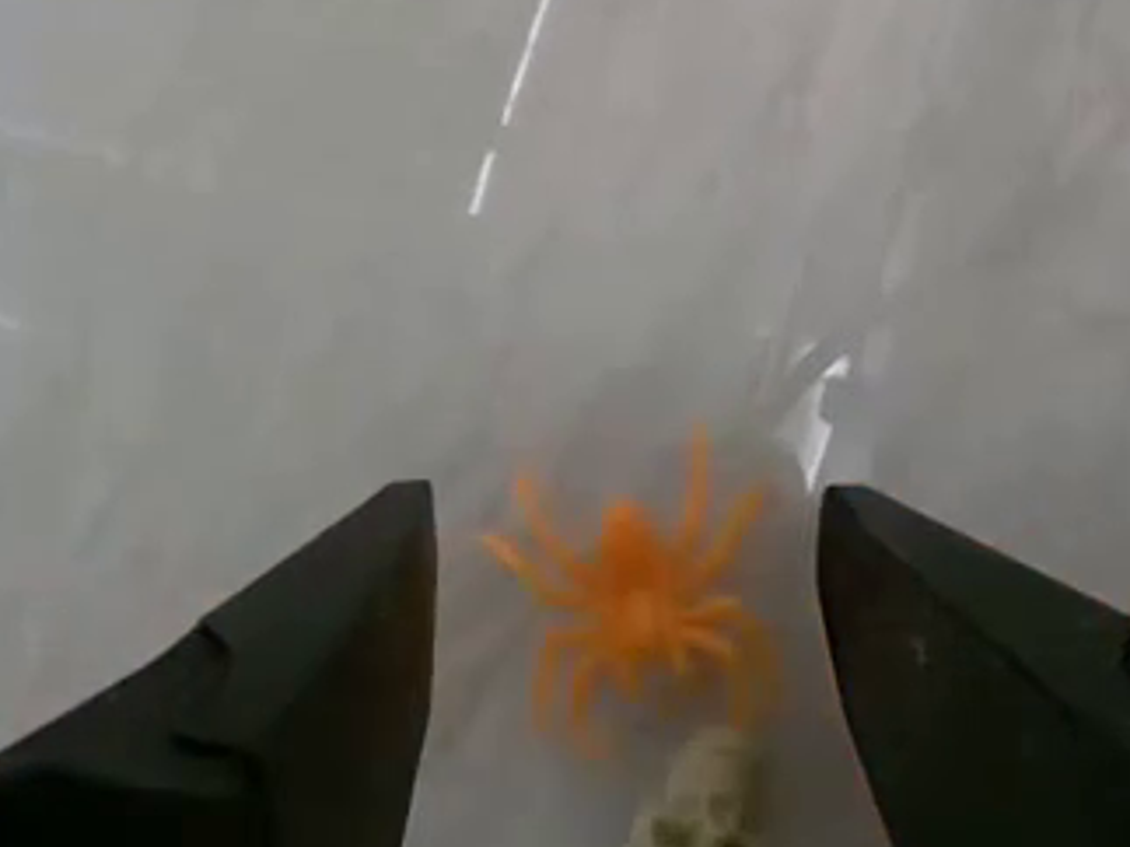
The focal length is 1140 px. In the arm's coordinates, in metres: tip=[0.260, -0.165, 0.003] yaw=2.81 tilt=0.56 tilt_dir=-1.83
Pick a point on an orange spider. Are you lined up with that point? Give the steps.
Orange spider: at (624, 589)
Spot straight below the gripper: (629, 537)
Gap right in the image ≈ 0.000 m
Gap up in the image ≈ -0.005 m
Image right, in the arm's axes = (cos(yaw), sin(yaw)) = (cos(2.81), sin(2.81)) = (-0.946, 0.326)
Image up, in the arm's axes = (-sin(yaw), cos(yaw)) = (-0.326, -0.946)
Move = gap right · image right + gap up · image up = 0.000 · (-0.946, 0.326) + (-0.005) · (-0.326, -0.946) = (0.002, 0.005) m
New position = tip + move = (0.260, -0.165) + (0.002, 0.005) = (0.262, -0.160) m
Distance to move = √(0.002² + 0.005²) = 0.005 m
Lined up (within 0.02 m)? 0.005 < 0.02, so yes
